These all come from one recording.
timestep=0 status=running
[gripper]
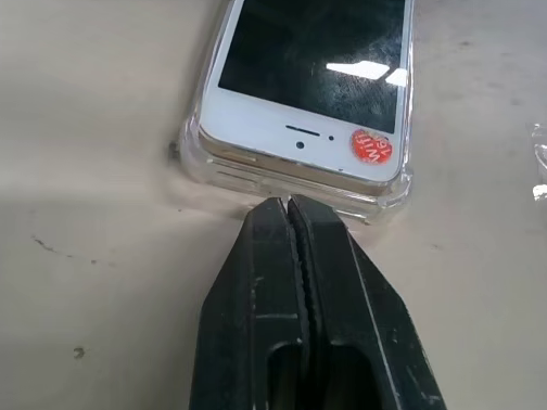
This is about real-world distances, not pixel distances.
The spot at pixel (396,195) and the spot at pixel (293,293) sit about 5.9 cm from each other.
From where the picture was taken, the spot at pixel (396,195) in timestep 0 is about 11.5 cm away.
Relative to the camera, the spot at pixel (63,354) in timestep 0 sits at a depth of 8.5 cm.
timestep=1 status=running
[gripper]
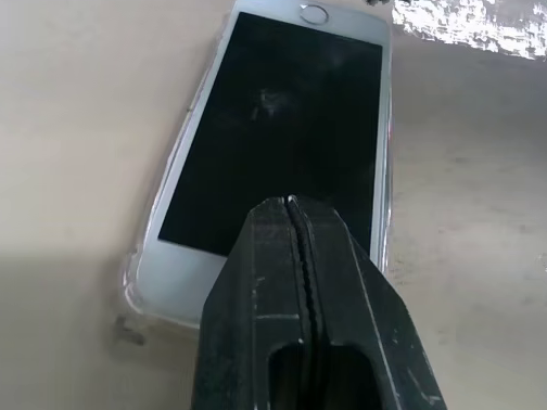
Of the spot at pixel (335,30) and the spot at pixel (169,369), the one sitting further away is the spot at pixel (335,30).
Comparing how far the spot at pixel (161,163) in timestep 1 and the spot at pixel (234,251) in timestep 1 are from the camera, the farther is the spot at pixel (161,163) in timestep 1.
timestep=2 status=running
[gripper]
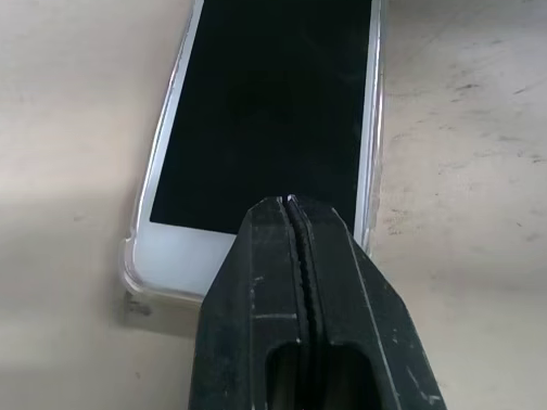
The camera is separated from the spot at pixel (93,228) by 10.8 cm.
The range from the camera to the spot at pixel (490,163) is 11.6 cm.
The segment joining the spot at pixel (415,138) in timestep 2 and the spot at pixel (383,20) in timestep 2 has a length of 4.1 cm.
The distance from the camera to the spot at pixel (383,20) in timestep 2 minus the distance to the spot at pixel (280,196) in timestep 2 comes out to 2.2 cm.
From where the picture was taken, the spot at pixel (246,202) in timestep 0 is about 10.9 cm away.
